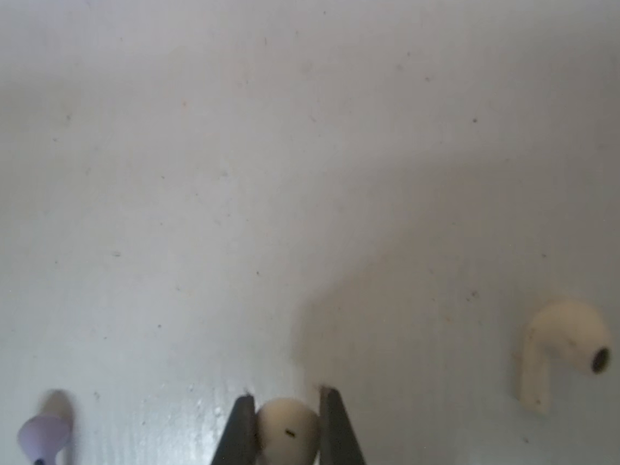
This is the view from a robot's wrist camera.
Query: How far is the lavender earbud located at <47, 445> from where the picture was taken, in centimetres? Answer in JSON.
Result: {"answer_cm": 12.2}
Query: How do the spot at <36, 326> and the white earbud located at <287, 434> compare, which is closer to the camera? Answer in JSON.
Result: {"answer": "white earbud located at <287, 434>"}
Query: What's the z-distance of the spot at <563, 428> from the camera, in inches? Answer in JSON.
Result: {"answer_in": 4.4}
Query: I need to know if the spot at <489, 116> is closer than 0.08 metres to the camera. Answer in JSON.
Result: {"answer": false}
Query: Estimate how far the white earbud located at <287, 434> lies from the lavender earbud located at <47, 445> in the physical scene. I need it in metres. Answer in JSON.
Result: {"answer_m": 0.087}
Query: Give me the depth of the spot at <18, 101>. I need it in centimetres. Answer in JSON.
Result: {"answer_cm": 13.6}
